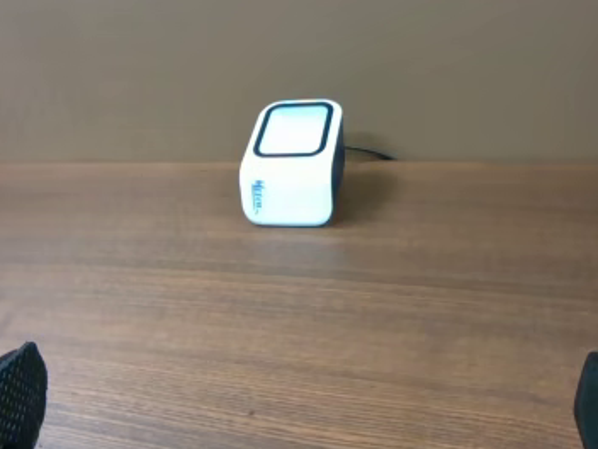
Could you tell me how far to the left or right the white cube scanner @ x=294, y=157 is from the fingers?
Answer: Left by 0.018 m.
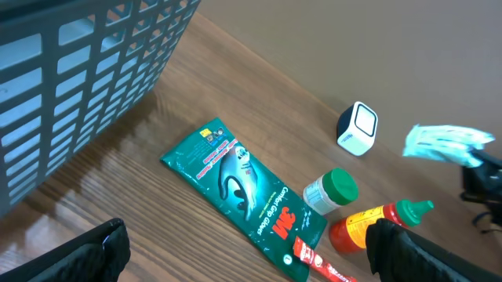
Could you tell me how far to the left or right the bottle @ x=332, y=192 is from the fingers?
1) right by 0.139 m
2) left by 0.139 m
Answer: 1) right by 0.139 m
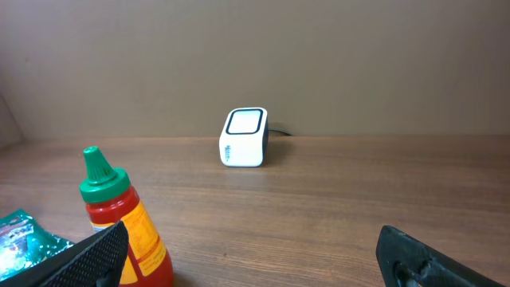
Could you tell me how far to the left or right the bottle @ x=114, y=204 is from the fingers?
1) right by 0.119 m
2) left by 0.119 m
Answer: 2) left by 0.119 m
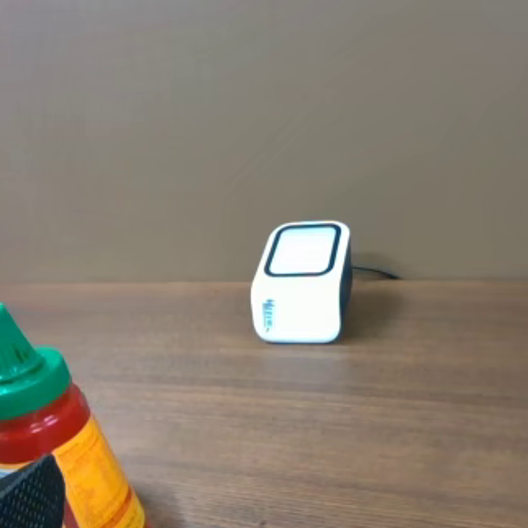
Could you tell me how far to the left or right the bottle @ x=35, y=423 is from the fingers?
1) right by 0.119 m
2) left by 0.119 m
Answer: 2) left by 0.119 m
